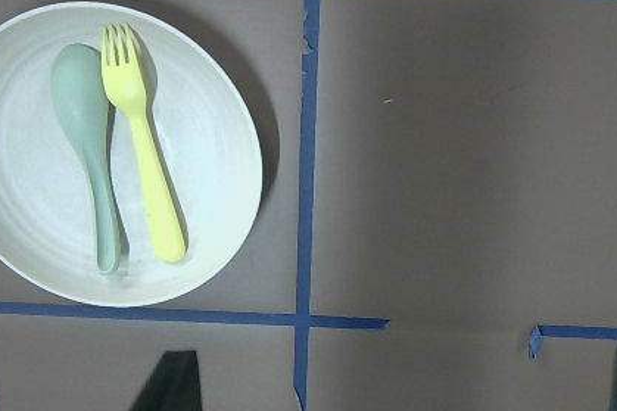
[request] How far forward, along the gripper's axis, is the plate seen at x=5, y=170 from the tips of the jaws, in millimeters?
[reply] about 287 millimeters
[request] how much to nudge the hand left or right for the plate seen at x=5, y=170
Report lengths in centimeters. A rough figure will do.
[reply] left 25 centimeters
